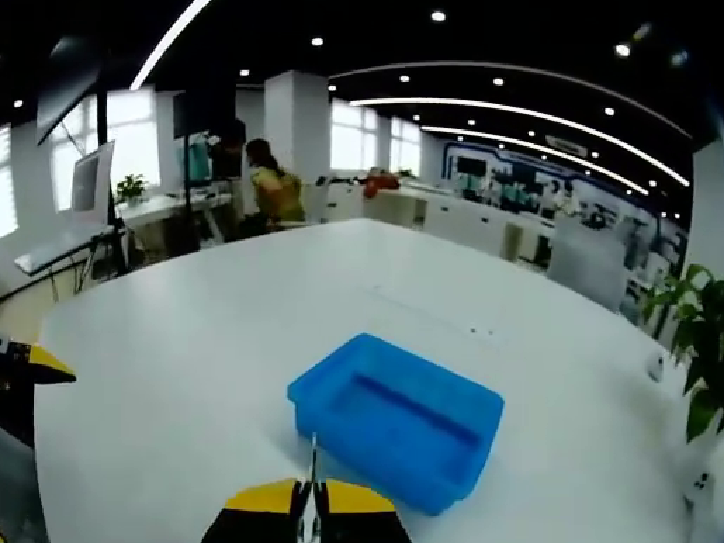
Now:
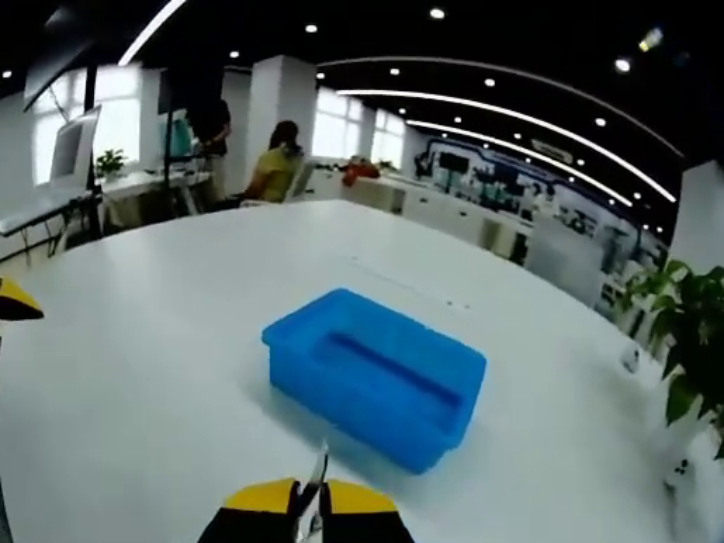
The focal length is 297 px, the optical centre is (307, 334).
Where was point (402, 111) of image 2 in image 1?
[416, 118]
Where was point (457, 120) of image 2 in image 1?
[471, 122]
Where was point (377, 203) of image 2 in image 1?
[399, 217]
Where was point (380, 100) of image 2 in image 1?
[393, 108]
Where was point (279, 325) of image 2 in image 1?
[303, 380]
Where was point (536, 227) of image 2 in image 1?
[557, 227]
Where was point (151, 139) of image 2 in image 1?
[170, 162]
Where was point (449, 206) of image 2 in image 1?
[470, 212]
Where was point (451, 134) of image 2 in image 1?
[467, 137]
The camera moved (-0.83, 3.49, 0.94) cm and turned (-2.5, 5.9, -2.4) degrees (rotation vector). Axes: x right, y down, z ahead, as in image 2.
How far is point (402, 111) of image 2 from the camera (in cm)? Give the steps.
Same point in image 1: (416, 118)
Lens distortion: too large to triangulate
Depth ~ 478.5 cm
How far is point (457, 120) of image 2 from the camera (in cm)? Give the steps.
Same point in image 1: (471, 122)
Lens distortion: too large to triangulate
Depth ~ 416.5 cm
